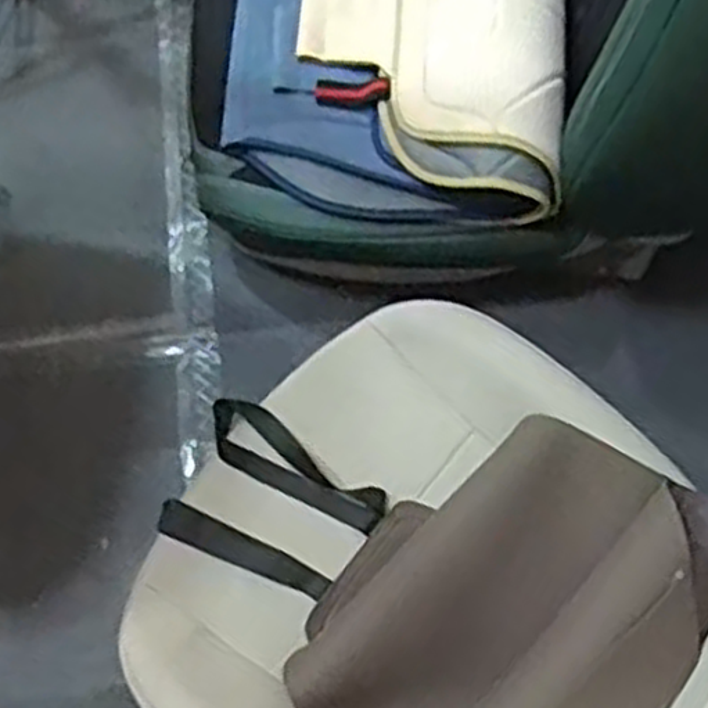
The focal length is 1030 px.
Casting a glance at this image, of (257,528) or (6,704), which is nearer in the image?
(257,528)

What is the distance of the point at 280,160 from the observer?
1.189 m

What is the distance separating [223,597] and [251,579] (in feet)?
0.097

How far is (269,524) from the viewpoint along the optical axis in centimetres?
96.8

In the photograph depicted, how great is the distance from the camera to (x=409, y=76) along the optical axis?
113.8cm

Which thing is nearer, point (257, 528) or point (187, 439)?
point (257, 528)

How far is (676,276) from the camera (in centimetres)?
126.3

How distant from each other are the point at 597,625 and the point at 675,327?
1.662 feet

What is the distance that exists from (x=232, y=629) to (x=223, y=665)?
3.2 cm

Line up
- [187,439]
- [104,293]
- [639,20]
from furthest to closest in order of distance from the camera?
[104,293] → [187,439] → [639,20]

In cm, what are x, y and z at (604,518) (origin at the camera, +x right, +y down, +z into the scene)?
(23.2, 15.3, 93.2)

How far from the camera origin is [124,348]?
1321 mm

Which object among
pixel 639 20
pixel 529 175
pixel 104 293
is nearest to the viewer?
pixel 639 20

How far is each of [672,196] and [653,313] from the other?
0.754 feet

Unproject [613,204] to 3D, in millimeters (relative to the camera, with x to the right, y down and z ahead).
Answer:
(279, -159, 1105)

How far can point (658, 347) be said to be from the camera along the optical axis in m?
1.275

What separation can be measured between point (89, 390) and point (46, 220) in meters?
0.265

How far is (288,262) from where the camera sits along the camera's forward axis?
1.278 meters

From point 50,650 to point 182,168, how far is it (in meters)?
0.629

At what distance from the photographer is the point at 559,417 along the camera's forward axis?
1.019 metres

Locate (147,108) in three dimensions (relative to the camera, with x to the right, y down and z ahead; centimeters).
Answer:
(-27.2, -32.3, 142.7)

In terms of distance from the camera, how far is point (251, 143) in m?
1.189

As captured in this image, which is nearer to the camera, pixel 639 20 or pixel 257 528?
pixel 639 20
